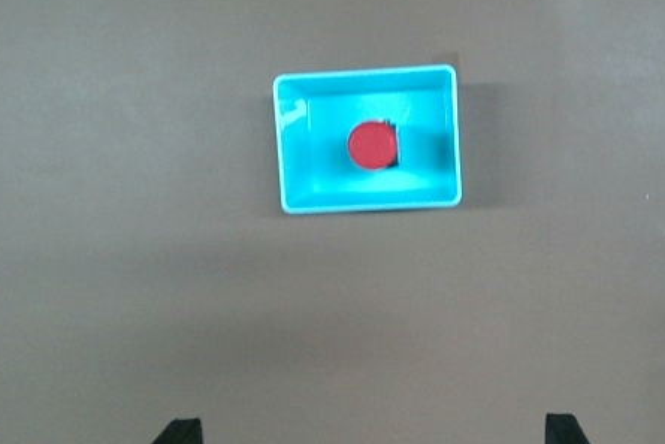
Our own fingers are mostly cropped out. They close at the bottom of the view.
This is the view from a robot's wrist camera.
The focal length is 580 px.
Tell me whether the red button at (371, 144) is above or below the gripper axis in the wrist view, and how far. No need to be exact. Answer in a sentence. -> Aligning the fingers with the red button at (371, 144), as seen in the wrist camera, takes a vertical move of 9 cm up.
To grab the red button at (371, 144), do I steer left or right? Answer in a sentence. -> Relative to the end effector, the red button at (371, 144) falls on the left.
What is the distance between the camera and the red button at (371, 144)? No need to be exact. Answer in a sentence. -> The estimated depth of the red button at (371, 144) from the camera is 45 cm.
